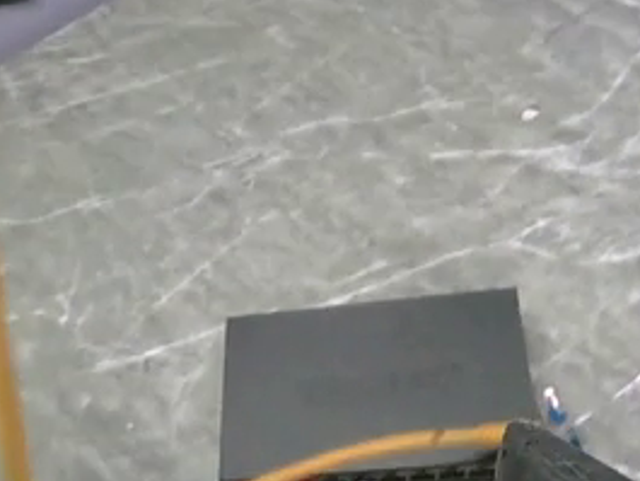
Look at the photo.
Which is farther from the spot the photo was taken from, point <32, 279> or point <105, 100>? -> point <105, 100>
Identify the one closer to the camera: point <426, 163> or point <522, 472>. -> point <522, 472>
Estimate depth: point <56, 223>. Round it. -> 63 cm
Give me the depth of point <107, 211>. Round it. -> 63 cm
